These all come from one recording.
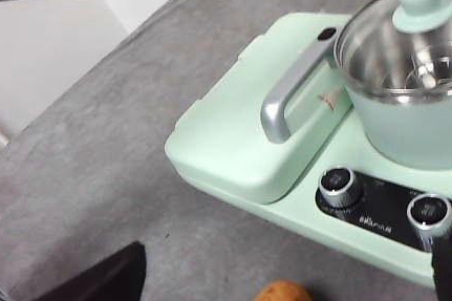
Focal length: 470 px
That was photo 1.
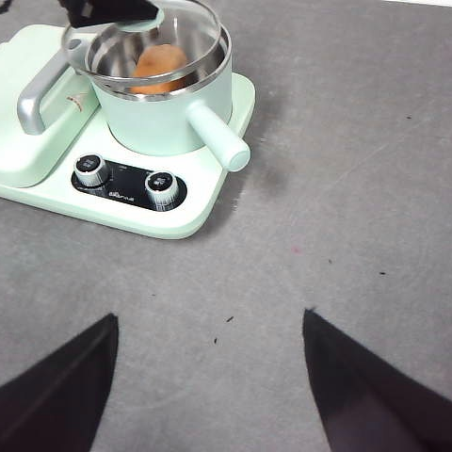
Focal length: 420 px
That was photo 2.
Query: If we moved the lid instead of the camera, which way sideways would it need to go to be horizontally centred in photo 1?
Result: left
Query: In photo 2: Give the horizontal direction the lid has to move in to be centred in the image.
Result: right
